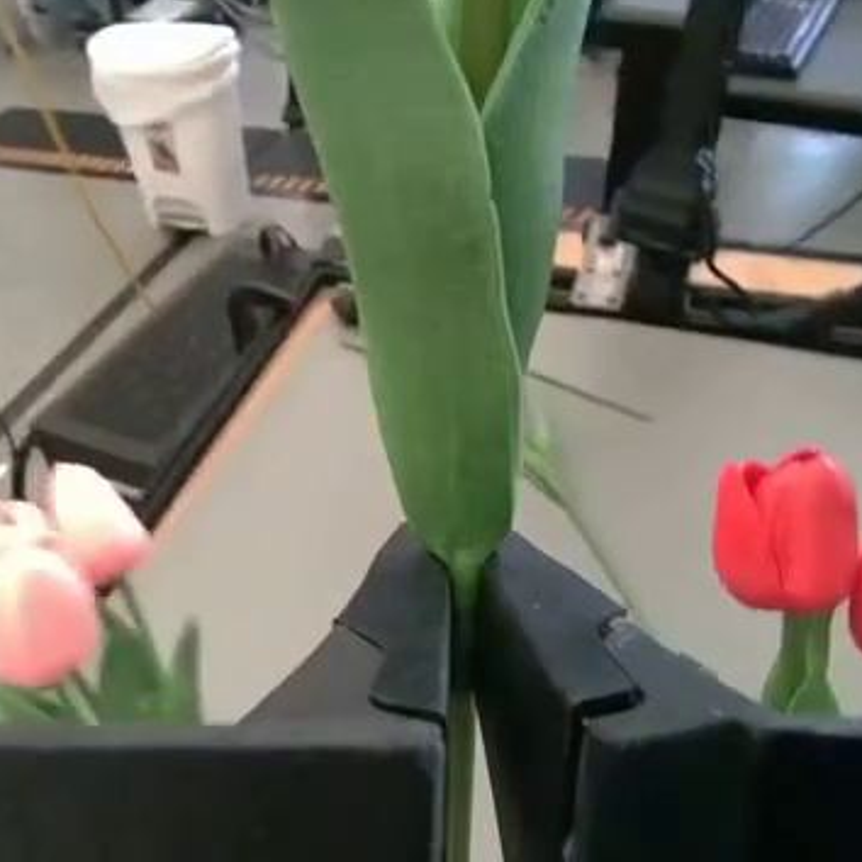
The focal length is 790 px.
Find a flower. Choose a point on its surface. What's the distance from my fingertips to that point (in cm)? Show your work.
Where the fingertips would meet: pixel (447, 569), depth ≈ 11.0 cm
Flower: pixel (787, 517), depth ≈ 21.1 cm
Forward = object depth - fingertip depth = 21.1 - 11.0 = 10.1 cm
Right of the fingertips ≈ 10.1 cm
Down from the fingertips ≈ 0.4 cm
Distance = √(forward² + right² + down²) = √(10.1² + 10.1² + 0.4²) = 14.3 cm
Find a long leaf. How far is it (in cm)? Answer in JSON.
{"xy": [371, 57], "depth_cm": 7.7}
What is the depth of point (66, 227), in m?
2.84
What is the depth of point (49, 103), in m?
3.59
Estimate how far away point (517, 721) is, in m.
0.07
